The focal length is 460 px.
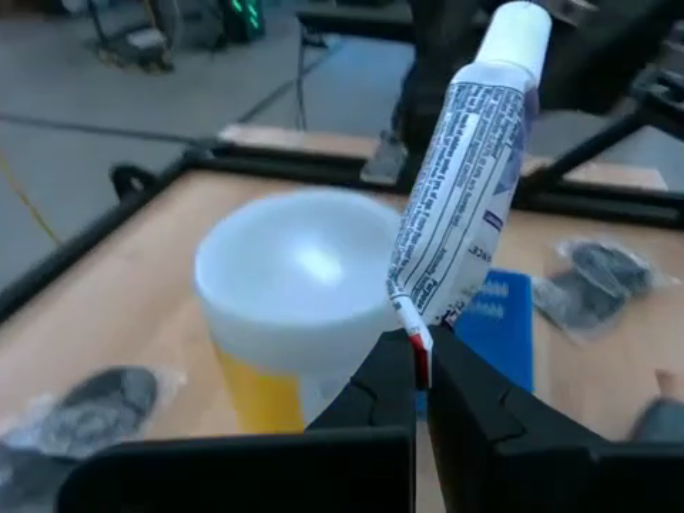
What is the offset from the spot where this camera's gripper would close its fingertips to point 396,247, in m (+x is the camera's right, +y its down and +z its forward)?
(-0.005, -0.023, 0.003)

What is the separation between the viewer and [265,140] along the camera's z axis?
32.23 inches

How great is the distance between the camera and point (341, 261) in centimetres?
20.6

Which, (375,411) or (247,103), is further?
(247,103)

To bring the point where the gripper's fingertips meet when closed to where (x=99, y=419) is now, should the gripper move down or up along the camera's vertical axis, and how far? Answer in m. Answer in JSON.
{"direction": "down", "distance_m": 0.107}

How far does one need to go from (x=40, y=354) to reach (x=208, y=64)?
422.6cm

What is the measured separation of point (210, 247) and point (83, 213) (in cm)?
239.2

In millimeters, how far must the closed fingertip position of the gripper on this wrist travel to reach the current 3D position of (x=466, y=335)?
354

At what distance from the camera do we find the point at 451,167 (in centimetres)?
10.7

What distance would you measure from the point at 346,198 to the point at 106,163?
2854mm

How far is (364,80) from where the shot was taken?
3619 millimetres

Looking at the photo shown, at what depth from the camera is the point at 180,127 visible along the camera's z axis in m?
3.084

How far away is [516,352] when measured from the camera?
37.9cm

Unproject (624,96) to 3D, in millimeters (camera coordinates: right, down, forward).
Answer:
(118, -67, 184)

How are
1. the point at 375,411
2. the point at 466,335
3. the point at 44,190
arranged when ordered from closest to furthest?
the point at 375,411
the point at 466,335
the point at 44,190

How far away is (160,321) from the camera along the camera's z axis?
0.483 m

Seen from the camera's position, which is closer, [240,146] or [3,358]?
[3,358]

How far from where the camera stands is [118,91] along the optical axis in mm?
3675

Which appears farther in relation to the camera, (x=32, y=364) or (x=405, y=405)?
(x=32, y=364)

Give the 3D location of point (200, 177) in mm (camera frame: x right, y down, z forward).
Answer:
(-216, -121, 727)

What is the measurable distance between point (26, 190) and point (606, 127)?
108.50 inches

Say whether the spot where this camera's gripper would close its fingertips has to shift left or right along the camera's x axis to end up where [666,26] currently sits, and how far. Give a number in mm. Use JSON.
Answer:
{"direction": "right", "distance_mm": 103}

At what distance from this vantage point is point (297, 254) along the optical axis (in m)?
0.211

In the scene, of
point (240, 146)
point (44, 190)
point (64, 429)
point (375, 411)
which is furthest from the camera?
point (44, 190)

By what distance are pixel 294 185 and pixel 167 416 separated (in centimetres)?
39.0

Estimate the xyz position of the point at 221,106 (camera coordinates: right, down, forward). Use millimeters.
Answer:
(-852, -1072, 3367)

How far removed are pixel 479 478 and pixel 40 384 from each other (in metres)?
0.472
